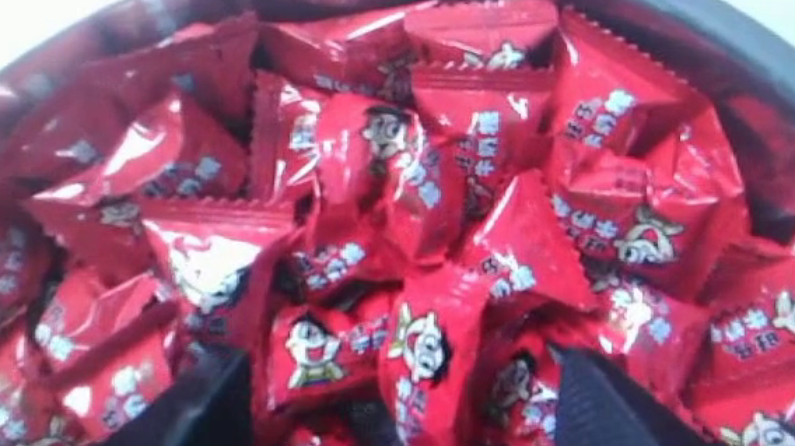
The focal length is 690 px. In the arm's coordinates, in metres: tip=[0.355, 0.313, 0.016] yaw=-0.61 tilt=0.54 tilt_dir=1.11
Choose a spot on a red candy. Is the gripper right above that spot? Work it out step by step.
Red candy: at (493, 35)
Going straight down, the gripper lands at: (408, 394)
Offset right in the image ≈ 0.016 m
Offset up in the image ≈ 0.070 m
Image right, in the arm's axes = (cos(yaw), sin(yaw)) = (cos(-0.61), sin(-0.61)) = (0.820, -0.573)
Image up, in the arm's axes = (-sin(yaw), cos(yaw)) = (0.573, 0.820)
Move = offset right × image right + offset up × image up = 0.016 × (0.820, -0.573) + 0.070 × (0.573, 0.820) = (0.053, 0.048) m
Target = tip + move = (0.355, 0.313) + (0.053, 0.048) = (0.408, 0.361) m
Length of the move = √(0.053² + 0.048²) = 0.072 m
Lined up (within 0.02 m)? 0.072 ≥ 0.02, so no
